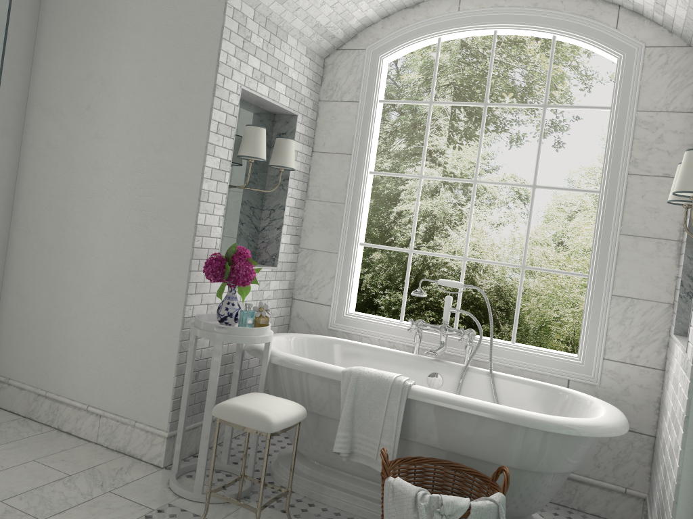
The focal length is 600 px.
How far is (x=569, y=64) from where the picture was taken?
8.64m

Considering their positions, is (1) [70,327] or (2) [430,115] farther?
(2) [430,115]

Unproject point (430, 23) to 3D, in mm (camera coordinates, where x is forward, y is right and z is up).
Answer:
(4162, 580, 1462)

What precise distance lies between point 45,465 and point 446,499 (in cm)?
224

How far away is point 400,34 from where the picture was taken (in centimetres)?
425

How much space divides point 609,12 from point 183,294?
3.08 meters

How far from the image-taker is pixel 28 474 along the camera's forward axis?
3.12 meters

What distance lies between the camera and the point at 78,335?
374 cm

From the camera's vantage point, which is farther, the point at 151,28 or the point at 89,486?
the point at 151,28

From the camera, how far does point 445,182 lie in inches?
366

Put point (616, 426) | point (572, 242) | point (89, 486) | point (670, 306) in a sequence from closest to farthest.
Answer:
point (616, 426), point (89, 486), point (670, 306), point (572, 242)

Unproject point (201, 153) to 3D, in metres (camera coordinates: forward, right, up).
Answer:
(3.42, -0.83, 0.46)

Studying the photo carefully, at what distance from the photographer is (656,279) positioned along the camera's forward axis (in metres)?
3.49

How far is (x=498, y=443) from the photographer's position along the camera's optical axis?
2817 mm

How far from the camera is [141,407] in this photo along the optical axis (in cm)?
349

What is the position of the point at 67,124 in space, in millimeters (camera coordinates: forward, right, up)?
(3885, -1809, 711)

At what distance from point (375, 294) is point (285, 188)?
5659 millimetres

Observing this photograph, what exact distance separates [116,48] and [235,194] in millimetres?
1163

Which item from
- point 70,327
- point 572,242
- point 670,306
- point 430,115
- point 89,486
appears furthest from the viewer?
point 572,242

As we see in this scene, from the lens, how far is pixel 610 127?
143 inches

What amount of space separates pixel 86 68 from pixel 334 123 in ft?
5.59

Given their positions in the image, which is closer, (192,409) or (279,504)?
(279,504)

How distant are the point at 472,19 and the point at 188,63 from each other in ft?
6.26
